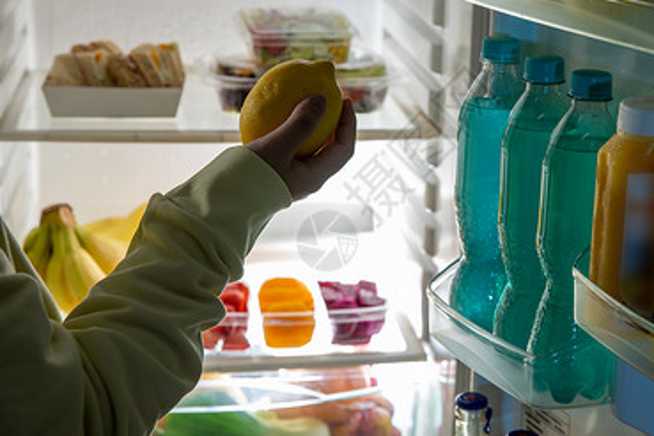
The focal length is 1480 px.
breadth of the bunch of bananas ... 13 cm
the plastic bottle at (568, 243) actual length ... 26 cm
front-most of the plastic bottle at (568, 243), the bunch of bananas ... the plastic bottle
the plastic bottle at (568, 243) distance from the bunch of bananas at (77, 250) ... 69 cm
